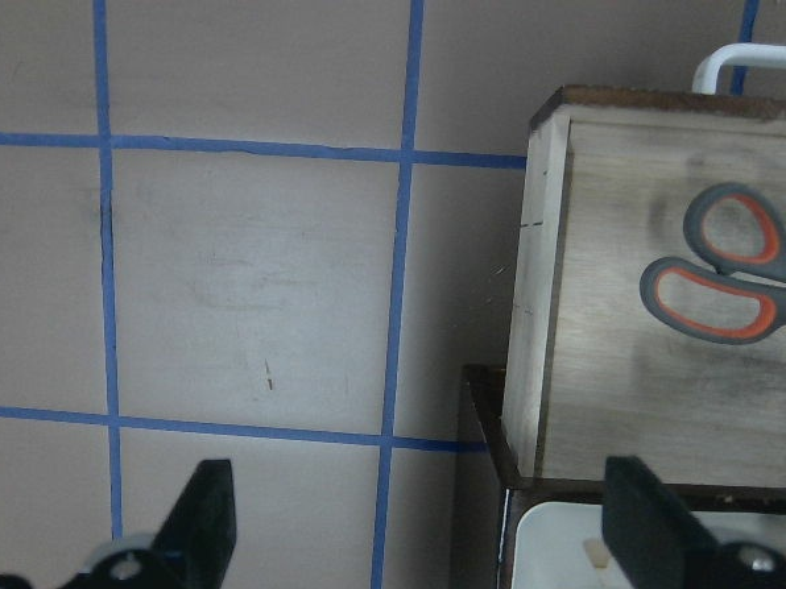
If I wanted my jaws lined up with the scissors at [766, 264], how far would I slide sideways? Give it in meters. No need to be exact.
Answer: Close to 0.21 m to the right.
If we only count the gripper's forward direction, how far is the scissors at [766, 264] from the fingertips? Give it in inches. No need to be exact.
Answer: About 9 in, forward only.
